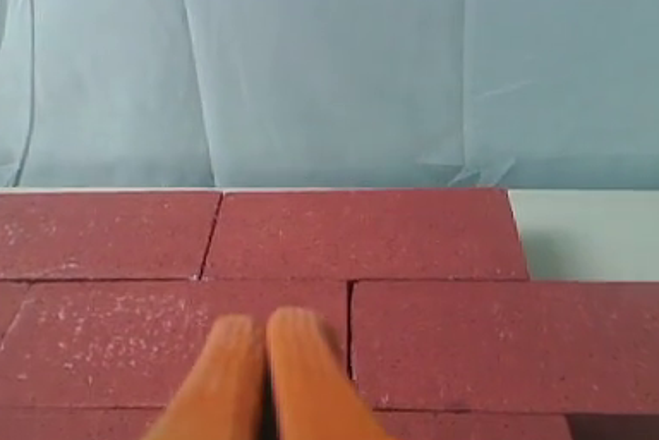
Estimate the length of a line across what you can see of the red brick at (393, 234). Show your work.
True size ≈ 23.3 cm
Opposite edges: (215, 234), (517, 234)
Size in the image = 517 − 215 = 302 px
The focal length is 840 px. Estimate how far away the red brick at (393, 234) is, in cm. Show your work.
Distance from the camera = focal length × true size / size in the image = 840 × 23.3 / 302 = 64.8 cm
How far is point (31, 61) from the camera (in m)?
0.801
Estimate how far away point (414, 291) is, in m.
0.594
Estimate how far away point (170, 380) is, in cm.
54.5
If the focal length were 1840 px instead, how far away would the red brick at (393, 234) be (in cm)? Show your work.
Distance from the camera = focal length × true size / size in the image = 1840 × 23.3 / 302 = 142.0 cm
